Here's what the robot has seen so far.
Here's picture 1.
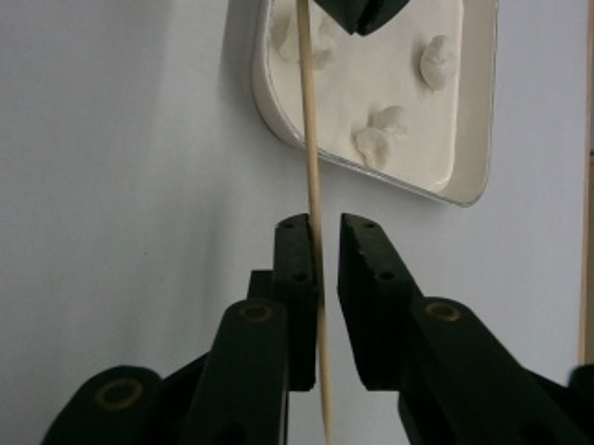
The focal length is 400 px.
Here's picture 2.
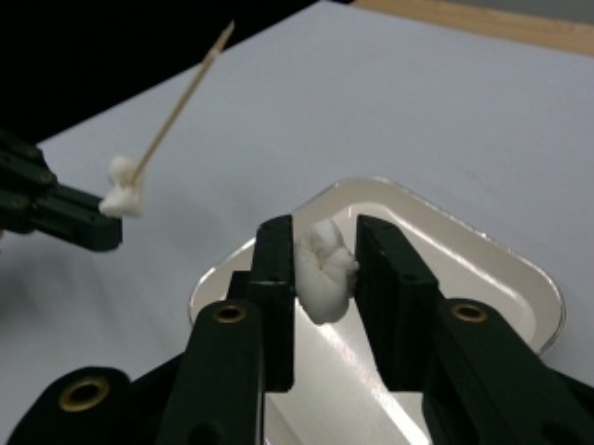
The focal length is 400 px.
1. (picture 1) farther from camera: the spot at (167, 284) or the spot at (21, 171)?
The spot at (167, 284)
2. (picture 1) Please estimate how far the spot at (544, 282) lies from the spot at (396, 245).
About 191 mm
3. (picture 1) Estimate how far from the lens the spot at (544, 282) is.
About 315 mm
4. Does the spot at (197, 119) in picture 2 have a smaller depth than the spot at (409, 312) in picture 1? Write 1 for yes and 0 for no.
0
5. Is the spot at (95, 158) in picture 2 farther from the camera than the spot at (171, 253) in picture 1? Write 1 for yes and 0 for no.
1
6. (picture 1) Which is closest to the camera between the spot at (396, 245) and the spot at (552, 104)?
The spot at (396, 245)
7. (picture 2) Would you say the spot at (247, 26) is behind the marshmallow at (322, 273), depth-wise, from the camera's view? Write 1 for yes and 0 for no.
1
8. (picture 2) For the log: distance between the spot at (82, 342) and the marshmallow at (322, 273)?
About 205 mm
